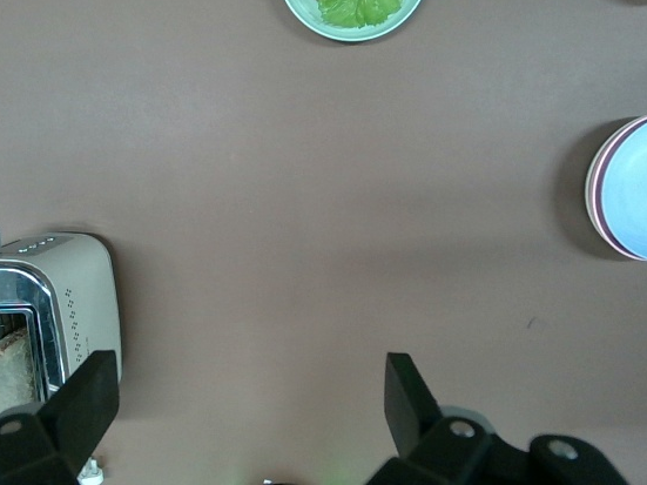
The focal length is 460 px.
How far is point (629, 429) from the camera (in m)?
0.678
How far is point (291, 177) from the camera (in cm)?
63.5
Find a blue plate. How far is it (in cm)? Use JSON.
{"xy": [631, 192], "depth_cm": 58.4}
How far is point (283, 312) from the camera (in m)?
0.663
